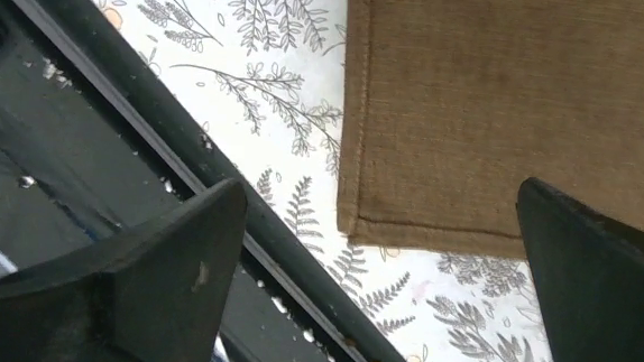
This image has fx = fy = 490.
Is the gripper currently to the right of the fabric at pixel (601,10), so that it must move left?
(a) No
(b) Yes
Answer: (a)
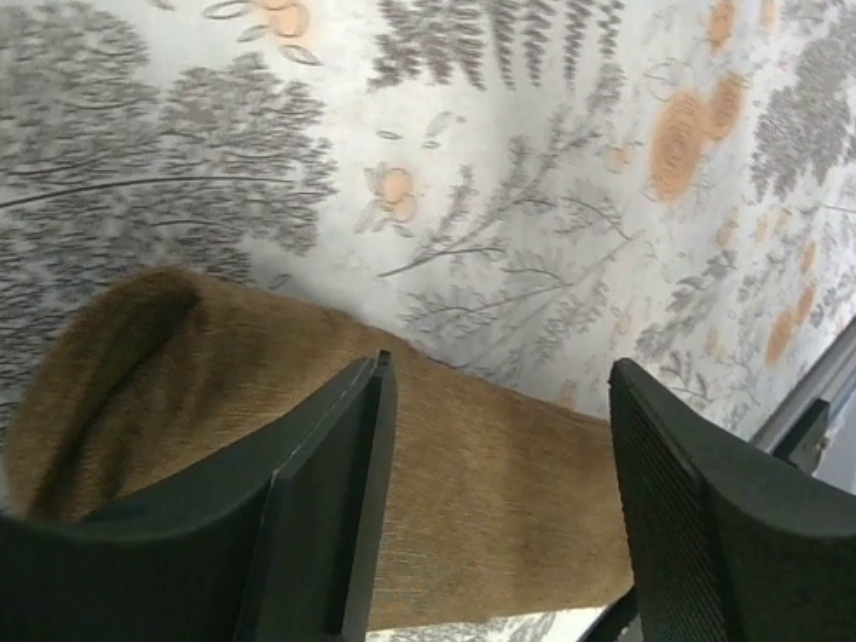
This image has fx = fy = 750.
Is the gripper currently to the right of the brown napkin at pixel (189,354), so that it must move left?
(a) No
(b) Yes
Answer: (b)
